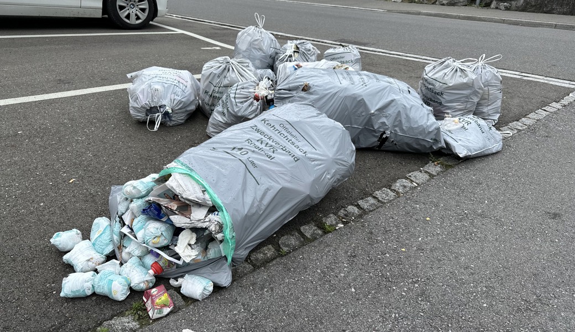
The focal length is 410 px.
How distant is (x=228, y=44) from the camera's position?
7508 millimetres

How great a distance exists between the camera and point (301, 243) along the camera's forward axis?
2.53 metres

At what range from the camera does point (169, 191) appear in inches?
89.7

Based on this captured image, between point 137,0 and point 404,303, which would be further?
point 137,0

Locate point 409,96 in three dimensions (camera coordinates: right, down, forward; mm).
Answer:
(1084, -619, 3645)

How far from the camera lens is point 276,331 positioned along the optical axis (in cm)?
195

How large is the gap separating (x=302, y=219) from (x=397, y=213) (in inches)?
26.5

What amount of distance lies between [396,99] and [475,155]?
2.90 feet

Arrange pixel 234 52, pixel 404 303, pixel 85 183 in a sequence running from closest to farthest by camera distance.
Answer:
pixel 404 303
pixel 85 183
pixel 234 52

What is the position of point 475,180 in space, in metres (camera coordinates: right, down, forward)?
(1.52, 0.11, 3.33)

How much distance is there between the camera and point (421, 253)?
2480mm

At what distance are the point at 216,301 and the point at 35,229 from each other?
126cm

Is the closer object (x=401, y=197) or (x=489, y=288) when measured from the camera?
(x=489, y=288)

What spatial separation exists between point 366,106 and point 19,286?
2694 millimetres

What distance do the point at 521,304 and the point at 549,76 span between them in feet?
17.1

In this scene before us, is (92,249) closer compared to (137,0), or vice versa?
(92,249)

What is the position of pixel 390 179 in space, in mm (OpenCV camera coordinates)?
(830, 105, 3312)

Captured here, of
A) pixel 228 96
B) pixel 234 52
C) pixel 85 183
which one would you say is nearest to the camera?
pixel 85 183

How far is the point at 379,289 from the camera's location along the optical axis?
2.20m

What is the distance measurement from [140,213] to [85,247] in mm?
348

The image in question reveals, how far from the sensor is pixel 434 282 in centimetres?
227

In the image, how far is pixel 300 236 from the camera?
102 inches

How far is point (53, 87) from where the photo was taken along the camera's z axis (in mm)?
4660
